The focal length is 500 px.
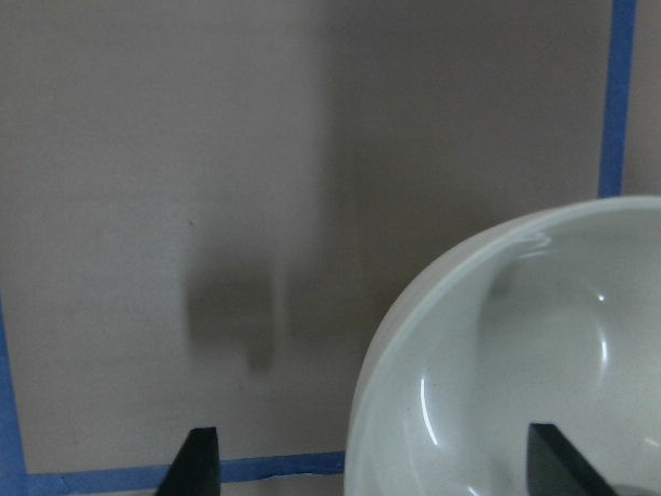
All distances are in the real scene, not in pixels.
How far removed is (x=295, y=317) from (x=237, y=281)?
26 mm

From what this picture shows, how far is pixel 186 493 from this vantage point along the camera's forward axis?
0.115 metres

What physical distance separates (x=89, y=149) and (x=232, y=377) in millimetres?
99

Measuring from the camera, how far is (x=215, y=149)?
7.16 inches

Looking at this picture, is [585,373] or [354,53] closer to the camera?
[354,53]

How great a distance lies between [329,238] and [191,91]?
72mm

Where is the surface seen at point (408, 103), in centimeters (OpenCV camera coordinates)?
(2.9, -5.3, 18.7)

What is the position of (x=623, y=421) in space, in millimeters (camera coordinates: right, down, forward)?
(118, 70, 202)

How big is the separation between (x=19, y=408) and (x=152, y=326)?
59 millimetres

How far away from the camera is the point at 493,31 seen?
7.35 inches

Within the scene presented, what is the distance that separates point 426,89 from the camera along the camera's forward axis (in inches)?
7.37

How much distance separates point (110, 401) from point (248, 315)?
6.2 cm

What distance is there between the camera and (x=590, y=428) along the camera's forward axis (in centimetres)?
20.7

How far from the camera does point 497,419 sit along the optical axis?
0.208m

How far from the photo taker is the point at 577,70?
0.632ft

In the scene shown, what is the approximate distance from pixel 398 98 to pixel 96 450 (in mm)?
177

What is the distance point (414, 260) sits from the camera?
19.7cm

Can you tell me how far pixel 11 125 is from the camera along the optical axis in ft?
0.568

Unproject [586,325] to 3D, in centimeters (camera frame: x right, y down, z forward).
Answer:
(10.4, 3.2, 20.4)
